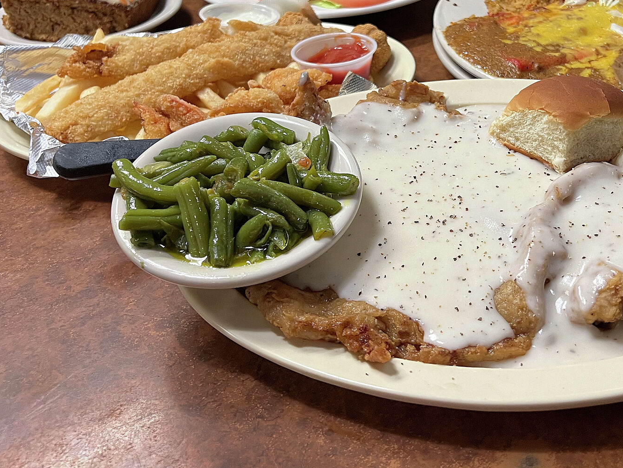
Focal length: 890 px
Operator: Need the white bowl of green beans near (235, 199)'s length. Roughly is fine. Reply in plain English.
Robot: around 119 millimeters
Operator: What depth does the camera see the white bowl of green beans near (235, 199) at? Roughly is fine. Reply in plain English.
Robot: 424 millimeters.
